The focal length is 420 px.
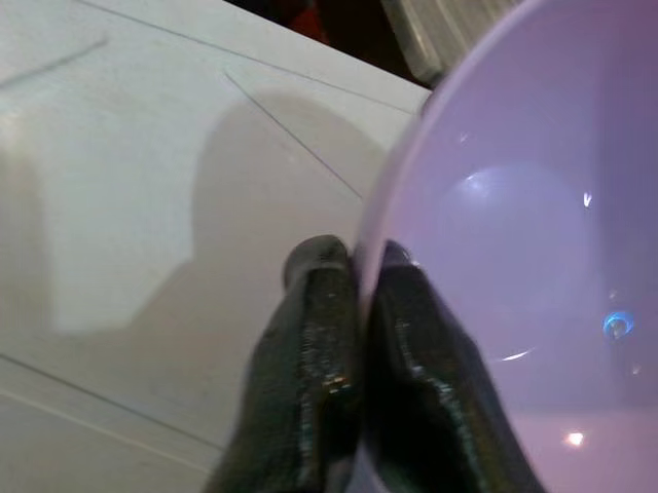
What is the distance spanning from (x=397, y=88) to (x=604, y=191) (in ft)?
0.34

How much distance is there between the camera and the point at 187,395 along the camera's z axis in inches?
3.71

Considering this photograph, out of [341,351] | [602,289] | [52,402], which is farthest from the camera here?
[602,289]

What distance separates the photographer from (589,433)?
14.0cm

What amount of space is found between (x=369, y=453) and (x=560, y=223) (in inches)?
4.06

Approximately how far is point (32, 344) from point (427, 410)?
0.255ft

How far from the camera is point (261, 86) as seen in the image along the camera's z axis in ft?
0.49

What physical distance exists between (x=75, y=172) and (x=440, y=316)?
0.09m

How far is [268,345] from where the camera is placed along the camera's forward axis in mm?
65

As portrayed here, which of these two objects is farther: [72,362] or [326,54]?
[326,54]

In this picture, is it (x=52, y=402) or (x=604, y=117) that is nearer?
(x=52, y=402)

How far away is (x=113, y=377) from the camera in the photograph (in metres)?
0.09

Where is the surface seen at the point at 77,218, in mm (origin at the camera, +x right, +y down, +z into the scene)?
(-59, -6, 98)

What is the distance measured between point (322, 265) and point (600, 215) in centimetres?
11.3

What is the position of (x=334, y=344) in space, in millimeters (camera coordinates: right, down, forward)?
(1, 15, 61)

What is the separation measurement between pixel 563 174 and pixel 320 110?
88 mm

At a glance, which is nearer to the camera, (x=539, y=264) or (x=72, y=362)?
(x=72, y=362)

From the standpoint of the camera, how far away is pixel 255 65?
155 millimetres

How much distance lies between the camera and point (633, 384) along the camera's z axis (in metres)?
0.14

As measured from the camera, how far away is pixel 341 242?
0.277ft

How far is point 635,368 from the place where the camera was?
0.466ft

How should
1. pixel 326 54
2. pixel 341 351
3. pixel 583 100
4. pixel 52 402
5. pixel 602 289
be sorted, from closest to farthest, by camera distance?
1. pixel 341 351
2. pixel 52 402
3. pixel 583 100
4. pixel 602 289
5. pixel 326 54

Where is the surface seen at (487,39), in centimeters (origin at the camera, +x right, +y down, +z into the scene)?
(2.7, -3.5, 7.3)
